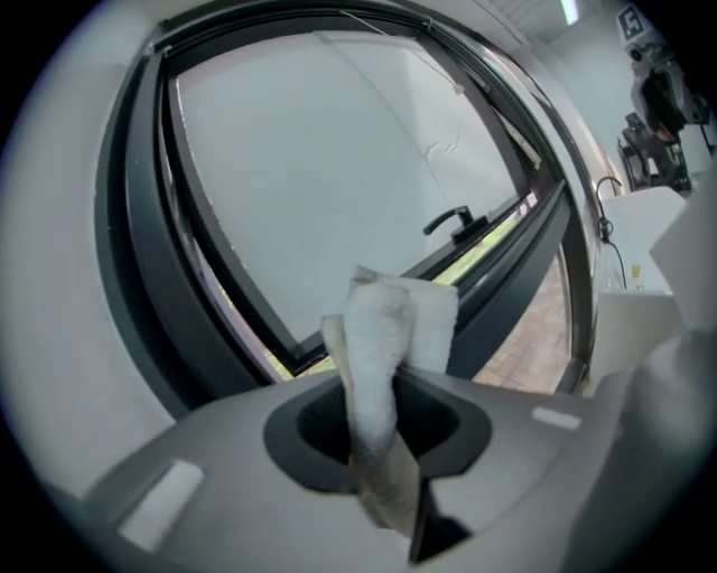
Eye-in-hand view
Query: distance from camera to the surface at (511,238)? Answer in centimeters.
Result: 18.2 centimeters
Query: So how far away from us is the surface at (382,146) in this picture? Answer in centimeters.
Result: 26.0 centimeters
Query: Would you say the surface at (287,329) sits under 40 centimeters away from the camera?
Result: yes
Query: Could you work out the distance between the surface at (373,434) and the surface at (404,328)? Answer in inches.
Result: 2.5 inches
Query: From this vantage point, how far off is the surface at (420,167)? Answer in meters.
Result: 0.287 meters
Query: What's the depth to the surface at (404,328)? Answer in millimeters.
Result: 94 millimeters
